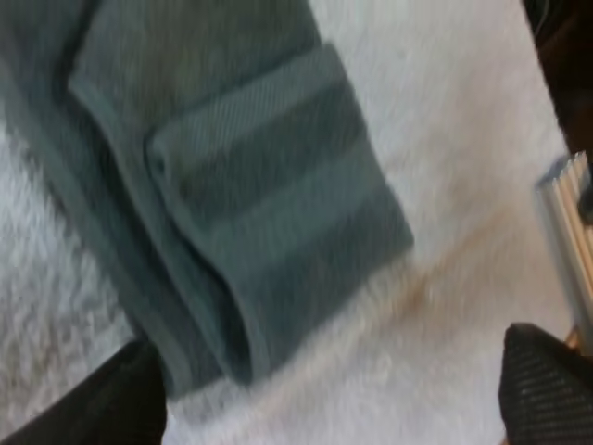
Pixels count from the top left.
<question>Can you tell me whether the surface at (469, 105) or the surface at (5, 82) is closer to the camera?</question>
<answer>The surface at (5, 82), I think.</answer>
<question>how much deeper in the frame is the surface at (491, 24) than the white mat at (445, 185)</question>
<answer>It's 6.5cm farther away.</answer>
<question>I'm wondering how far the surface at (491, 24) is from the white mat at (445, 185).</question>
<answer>About 14.5cm, straight-line.</answer>
